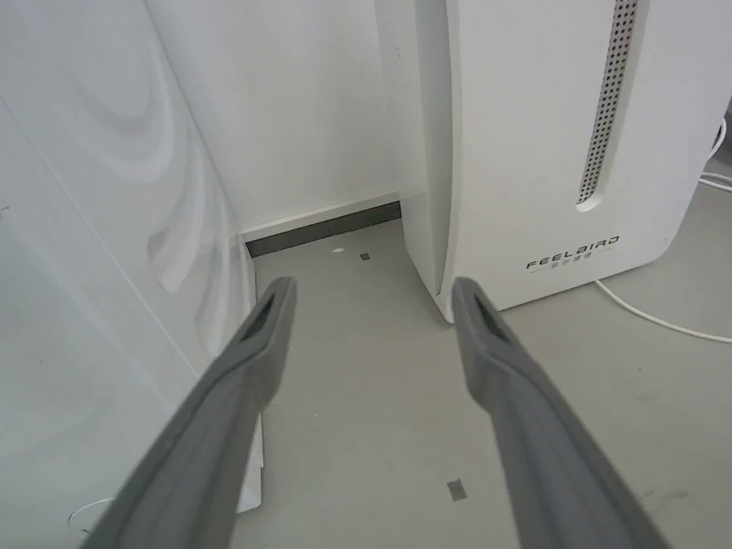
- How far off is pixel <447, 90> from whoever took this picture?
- approximately 404 millimetres
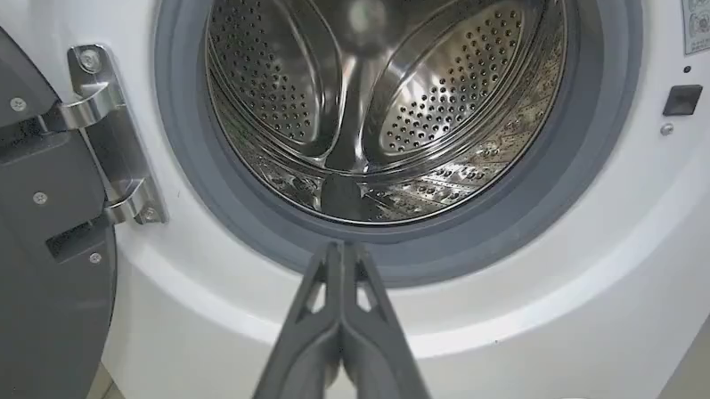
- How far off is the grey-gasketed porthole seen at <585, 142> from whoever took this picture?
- approximately 336 millimetres
